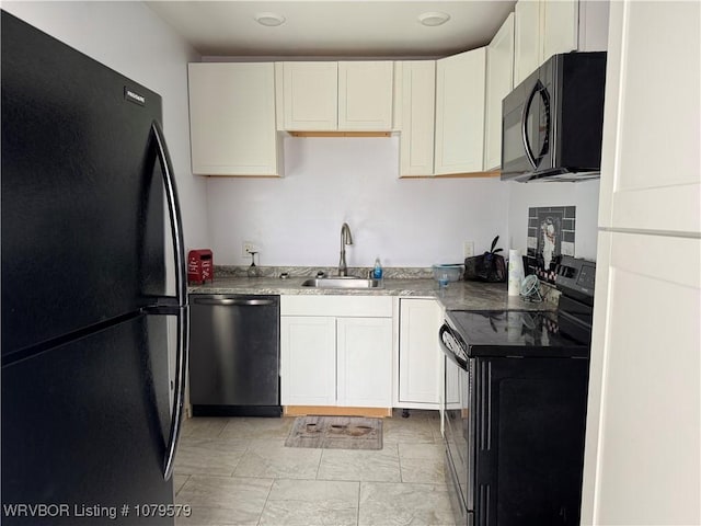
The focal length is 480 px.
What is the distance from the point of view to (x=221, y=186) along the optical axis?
3.45 meters

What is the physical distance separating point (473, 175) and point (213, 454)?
7.64 ft

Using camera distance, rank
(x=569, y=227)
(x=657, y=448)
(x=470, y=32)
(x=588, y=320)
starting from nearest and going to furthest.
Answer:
(x=657, y=448), (x=588, y=320), (x=569, y=227), (x=470, y=32)

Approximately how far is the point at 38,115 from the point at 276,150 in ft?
7.91

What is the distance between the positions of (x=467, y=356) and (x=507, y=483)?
45 centimetres

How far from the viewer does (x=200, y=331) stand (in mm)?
2977

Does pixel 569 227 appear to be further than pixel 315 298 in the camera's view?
No

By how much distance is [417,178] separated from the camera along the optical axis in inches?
134

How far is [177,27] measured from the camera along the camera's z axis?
2865 millimetres

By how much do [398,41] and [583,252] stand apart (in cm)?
176

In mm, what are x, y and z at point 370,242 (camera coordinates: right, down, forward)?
(145, -145, 3465)

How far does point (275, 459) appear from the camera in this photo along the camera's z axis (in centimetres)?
256

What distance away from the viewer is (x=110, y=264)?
3.18ft

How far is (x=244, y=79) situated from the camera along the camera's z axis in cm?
308

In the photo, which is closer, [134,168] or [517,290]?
[134,168]

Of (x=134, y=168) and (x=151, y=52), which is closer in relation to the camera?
(x=134, y=168)

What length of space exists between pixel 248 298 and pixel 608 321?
2356mm

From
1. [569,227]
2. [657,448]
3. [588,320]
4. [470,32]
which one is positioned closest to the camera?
[657,448]

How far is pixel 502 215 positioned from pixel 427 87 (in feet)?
3.37

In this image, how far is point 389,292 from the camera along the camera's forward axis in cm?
293

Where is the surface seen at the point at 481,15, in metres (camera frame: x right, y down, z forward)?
(0.71, -1.34, 2.62)

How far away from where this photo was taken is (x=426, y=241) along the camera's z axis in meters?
3.44

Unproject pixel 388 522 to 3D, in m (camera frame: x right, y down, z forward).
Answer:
(0.16, 1.10, 2.04)
